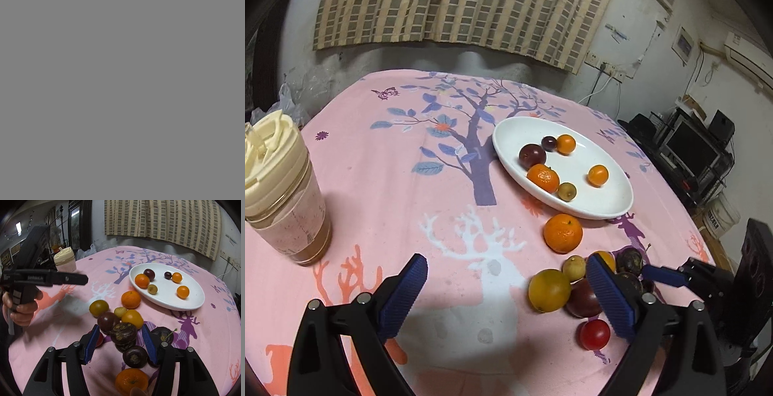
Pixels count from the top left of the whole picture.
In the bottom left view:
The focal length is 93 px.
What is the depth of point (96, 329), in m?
0.104
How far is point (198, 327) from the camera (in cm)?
16.0
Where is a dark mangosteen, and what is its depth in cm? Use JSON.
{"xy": [123, 333], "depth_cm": 12.5}
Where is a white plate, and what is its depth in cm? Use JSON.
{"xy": [192, 296], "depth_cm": 23.3}
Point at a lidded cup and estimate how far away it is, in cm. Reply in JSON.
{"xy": [64, 261], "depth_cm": 25.7}
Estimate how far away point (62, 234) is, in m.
1.332
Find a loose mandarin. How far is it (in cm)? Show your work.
Pixel: (130, 299)
Edge pixels: (120, 299), (141, 299)
Span in pixels = 141 - 120 = 21 px
Actual span ~ 4.5 cm
Depth = focal length * actual span / span in pixels = 93 * 4.5 / 21 = 19.9 cm
